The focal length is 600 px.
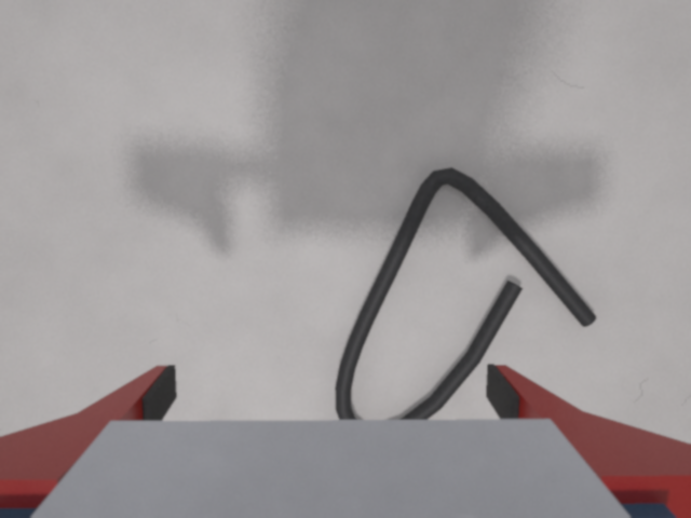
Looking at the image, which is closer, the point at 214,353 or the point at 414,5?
the point at 414,5

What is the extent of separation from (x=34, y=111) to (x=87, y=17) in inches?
1.58

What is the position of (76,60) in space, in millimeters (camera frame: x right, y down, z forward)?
(-99, -73, 218)

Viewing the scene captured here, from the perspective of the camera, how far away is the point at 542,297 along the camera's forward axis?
0.234 metres

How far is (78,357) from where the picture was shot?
0.238 meters

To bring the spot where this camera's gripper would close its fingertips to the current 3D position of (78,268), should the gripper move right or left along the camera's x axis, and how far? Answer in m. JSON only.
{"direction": "left", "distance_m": 0.100}

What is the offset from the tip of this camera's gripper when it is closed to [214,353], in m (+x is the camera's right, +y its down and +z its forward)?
(-0.049, 0.005, 0.076)

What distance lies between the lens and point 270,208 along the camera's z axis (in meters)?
0.228

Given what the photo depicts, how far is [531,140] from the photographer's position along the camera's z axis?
22.3cm

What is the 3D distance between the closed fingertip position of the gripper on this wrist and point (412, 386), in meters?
0.087

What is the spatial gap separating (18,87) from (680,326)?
0.883 feet

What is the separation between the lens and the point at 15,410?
242mm

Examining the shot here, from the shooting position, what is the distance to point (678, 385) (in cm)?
24.0

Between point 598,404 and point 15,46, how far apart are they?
262mm

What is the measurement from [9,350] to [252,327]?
0.320ft

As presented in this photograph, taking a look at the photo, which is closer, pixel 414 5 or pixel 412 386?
pixel 414 5

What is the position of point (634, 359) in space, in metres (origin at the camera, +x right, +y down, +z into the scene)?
(0.116, 0.040, 0.238)

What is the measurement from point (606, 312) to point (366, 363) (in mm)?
97

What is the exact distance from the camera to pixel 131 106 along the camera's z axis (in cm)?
22.1

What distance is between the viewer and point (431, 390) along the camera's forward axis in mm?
240

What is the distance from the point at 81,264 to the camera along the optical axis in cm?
23.1

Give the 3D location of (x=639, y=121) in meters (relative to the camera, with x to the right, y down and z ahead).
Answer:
(0.110, -0.051, 0.222)

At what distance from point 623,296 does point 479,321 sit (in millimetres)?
57
